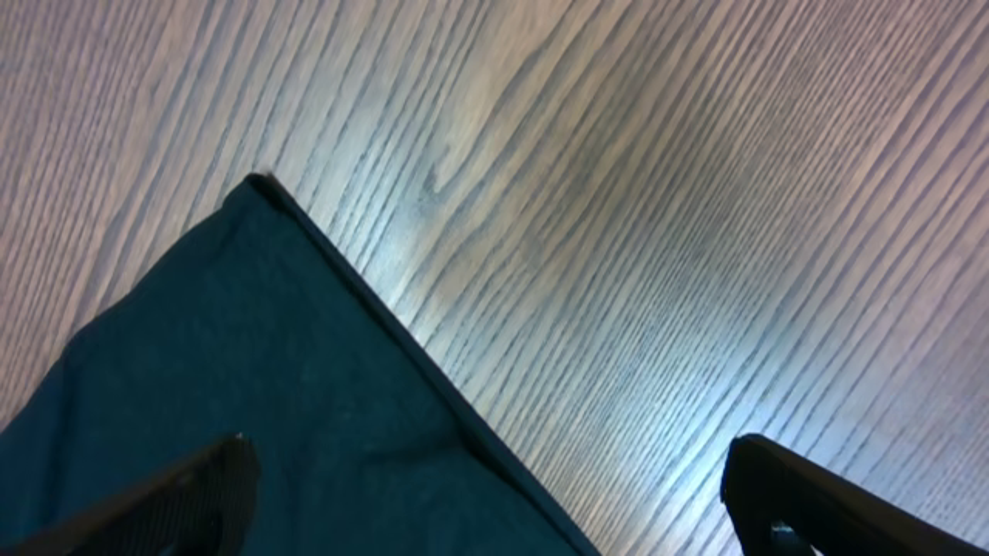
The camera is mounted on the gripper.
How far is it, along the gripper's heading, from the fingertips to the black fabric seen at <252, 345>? Roughly 12 centimetres ahead of the tips.
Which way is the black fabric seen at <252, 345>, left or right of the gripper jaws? Left, as far as I can tell.
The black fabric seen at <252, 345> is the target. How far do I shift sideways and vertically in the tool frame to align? It's 11 centimetres left and 5 centimetres down.
